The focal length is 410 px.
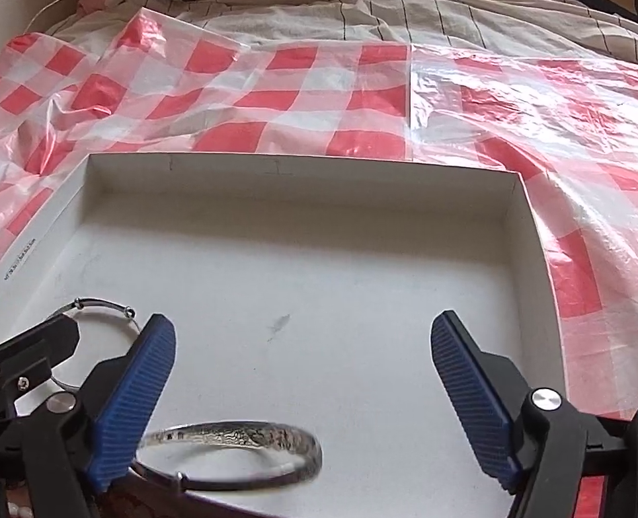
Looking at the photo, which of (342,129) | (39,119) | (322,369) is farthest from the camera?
(39,119)

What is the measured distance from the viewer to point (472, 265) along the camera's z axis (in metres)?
0.212

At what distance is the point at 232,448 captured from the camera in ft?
0.519

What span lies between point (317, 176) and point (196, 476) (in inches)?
6.78

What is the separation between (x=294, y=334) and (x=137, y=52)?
441mm

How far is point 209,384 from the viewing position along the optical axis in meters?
0.178

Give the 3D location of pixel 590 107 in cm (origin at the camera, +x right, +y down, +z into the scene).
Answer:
(28.4, -14.8, 33.2)

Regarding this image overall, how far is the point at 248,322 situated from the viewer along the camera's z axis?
0.200m

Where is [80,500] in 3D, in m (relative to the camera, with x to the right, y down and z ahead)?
(-0.037, 0.040, 0.048)

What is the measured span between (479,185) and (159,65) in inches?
17.07

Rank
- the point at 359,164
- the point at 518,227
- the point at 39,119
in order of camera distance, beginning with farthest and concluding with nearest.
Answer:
the point at 39,119
the point at 359,164
the point at 518,227

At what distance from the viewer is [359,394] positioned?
17.2 centimetres

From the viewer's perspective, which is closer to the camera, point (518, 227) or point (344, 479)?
point (344, 479)

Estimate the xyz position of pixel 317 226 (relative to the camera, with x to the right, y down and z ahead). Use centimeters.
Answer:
(-0.1, -1.9, 23.8)

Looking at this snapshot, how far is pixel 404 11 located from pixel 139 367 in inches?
25.06

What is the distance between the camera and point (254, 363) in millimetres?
185

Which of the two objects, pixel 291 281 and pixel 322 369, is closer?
pixel 322 369

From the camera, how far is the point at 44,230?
0.223 meters

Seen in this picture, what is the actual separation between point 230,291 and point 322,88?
0.280 m

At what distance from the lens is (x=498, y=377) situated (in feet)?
0.273

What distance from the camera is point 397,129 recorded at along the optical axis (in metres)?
0.323

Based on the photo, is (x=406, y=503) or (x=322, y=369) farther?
(x=322, y=369)

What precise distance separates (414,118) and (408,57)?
0.137m
